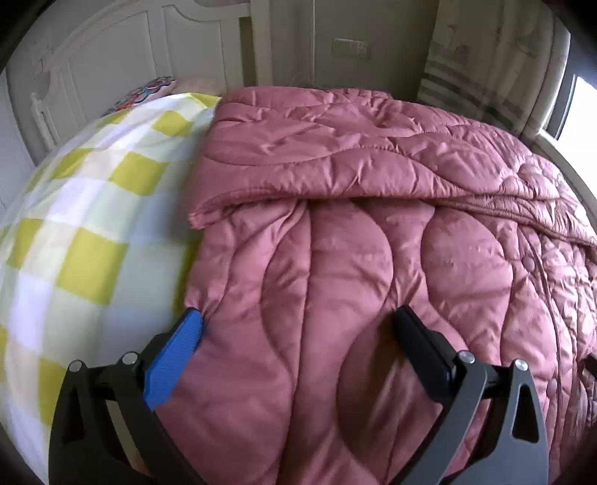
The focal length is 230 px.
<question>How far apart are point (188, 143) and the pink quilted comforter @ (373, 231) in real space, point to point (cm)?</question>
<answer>24.3 cm.</answer>
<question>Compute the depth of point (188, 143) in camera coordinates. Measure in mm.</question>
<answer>244 mm.</answer>
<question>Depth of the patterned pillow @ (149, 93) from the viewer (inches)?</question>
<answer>22.4 in.</answer>
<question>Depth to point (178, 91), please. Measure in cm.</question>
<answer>67.5 cm.</answer>
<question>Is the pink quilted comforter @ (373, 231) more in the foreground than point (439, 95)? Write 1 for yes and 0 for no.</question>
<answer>1</answer>
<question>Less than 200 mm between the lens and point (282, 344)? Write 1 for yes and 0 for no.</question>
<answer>1</answer>
